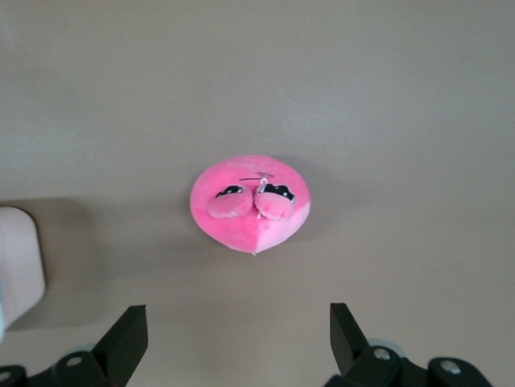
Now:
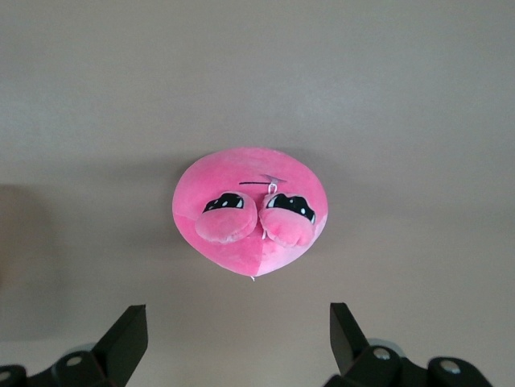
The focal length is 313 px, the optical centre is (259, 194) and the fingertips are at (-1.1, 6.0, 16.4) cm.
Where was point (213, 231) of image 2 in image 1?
[221, 209]
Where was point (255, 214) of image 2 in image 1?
[251, 197]
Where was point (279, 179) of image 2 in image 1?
[268, 174]
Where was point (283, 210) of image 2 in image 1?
[270, 193]
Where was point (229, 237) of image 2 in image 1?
[233, 212]
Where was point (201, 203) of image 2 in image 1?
[212, 195]
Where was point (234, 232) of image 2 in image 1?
[236, 209]
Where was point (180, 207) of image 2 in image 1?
[197, 202]
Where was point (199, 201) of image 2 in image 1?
[211, 194]
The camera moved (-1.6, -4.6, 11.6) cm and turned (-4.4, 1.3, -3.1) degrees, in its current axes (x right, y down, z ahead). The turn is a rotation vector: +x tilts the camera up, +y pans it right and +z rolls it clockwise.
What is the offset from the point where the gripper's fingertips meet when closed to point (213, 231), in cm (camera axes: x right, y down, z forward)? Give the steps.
Same point in image 1: (221, 209)
Lens distortion: small
Corrected for the turn = (221, 209) rotated by (4.4, -1.3, 3.1) degrees = (214, 183)
Disparity in y = 183 − 231 = -48 px
Pixels from centre = 183 − 194 = -11 px
Depth = (focal length × move down − pixels from centre × move ahead) ÷ disparity = (313 × (-4.6) − (-11) × 11.6) ÷ (-48) = (-1439.8 − (-127.6)) ÷ (-48) = -1312.2 ÷ (-48) = 27.3 cm
Right of the camera = (x − centre x) × depth ÷ focal length = (213 − 259) × 27.3 ÷ 313 = -4.0 cm
Down from the camera = (y − centre y) × depth ÷ focal length = (231 − 194) × 27.3 ÷ 313 = 3.2 cm
Offset = (right, down, depth) − fingertips = (-4.0, 3.2, 27.3) − (-1.1, 6.0, 16.4) = (-2.9, -2.8, 10.9) cm
If I closed now, would that point be between the fingertips? no
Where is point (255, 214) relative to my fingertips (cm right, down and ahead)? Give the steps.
Same point in image 1: (251, 197)
Lens distortion: small
Corrected for the turn = (251, 197) rotated by (4.4, -1.3, 3.1) degrees = (244, 172)
Disparity in y = 172 − 214 = -42 px
Pixels from centre = 172 − 194 = -22 px
Depth = (focal length × move down − pixels from centre × move ahead) ÷ disparity = (313 × (-4.6) − (-22) × 11.6) ÷ (-42) = (-1439.8 − (-255.2)) ÷ (-42) = -1184.6 ÷ (-42) = 28.2 cm
Right of the camera = (x − centre x) × depth ÷ focal length = (255 − 259) × 28.2 ÷ 313 = -0.4 cm
Down from the camera = (y − centre y) × depth ÷ focal length = (214 − 194) × 28.2 ÷ 313 = 1.8 cm
Offset = (right, down, depth) − fingertips = (-0.4, 1.8, 28.2) − (-1.1, 6.0, 16.4) = (0.7, -4.2, 11.8) cm
If I closed now, would that point be between the fingertips? no
